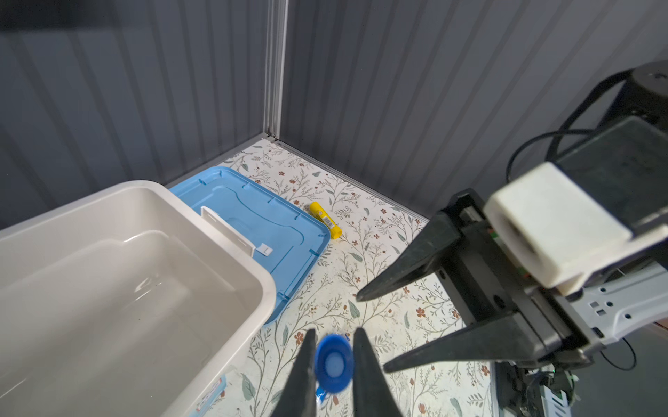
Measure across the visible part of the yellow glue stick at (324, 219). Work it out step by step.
True size ≈ 9.8 cm
Edge pixels: (311, 203), (339, 236)
Size in pixels = √((339 - 311)² + (236 - 203)²) = 43 px
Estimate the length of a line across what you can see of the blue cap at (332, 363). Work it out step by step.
True size ≈ 1.2 cm
Edge pixels: (315, 363), (354, 363)
Size in pixels = 354 - 315 = 39 px
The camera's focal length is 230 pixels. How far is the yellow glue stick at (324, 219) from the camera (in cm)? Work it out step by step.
Distance from the camera = focal length · true size / size in pixels = 230 · 9.8 / 43 = 52.4 cm
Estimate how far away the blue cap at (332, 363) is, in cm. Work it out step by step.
Distance from the camera = focal length · true size / size in pixels = 230 · 1.2 / 39 = 7.1 cm
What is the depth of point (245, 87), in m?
0.63
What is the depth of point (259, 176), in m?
0.61
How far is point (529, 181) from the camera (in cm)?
8.0
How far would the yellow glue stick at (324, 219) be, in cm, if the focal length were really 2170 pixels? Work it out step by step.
Distance from the camera = focal length · true size / size in pixels = 2170 · 9.8 / 43 = 494.6 cm
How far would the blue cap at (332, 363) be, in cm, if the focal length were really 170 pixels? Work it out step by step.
Distance from the camera = focal length · true size / size in pixels = 170 · 1.2 / 39 = 5.2 cm
